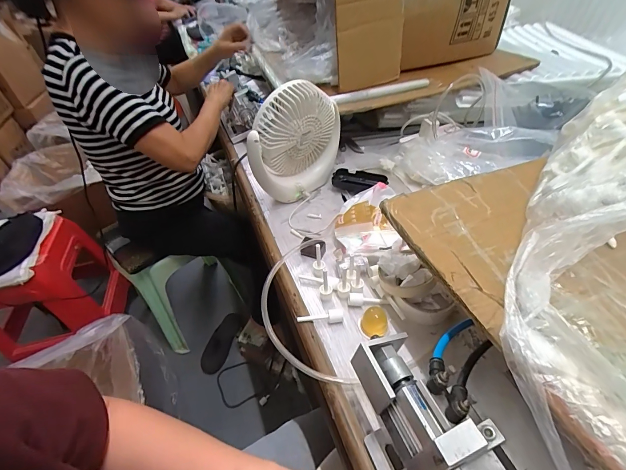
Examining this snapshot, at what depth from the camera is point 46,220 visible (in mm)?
1078

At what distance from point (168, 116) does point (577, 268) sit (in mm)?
820

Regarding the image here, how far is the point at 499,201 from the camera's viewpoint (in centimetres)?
41.8

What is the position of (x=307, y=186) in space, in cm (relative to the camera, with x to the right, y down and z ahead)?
(-1.1, -10.0, 68.0)

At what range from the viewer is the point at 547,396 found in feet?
0.75

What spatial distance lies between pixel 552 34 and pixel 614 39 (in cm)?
14.9

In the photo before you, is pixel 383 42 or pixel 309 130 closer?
pixel 309 130

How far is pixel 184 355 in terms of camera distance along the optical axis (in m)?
1.20

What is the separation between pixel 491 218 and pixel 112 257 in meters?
1.00

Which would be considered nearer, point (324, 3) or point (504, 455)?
point (504, 455)

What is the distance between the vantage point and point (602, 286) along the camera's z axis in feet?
1.04

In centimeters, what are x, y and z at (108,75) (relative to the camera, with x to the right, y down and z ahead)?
(-44.7, -34.7, 71.9)

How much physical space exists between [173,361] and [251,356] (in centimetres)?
29.1

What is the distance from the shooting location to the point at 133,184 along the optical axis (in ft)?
2.73

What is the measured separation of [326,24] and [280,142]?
0.47 metres

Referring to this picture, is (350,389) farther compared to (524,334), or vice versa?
(350,389)

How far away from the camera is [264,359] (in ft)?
3.75

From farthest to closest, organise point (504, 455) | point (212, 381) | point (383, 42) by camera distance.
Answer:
point (212, 381), point (383, 42), point (504, 455)

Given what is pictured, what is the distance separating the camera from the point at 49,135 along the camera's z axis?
1608 millimetres

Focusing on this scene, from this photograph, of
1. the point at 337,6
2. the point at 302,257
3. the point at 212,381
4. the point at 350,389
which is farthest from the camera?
the point at 212,381

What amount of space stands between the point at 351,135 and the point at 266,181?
1.011 feet

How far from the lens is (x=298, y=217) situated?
2.113 feet

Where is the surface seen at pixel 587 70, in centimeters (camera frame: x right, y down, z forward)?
(63.5, -38.2, 76.2)
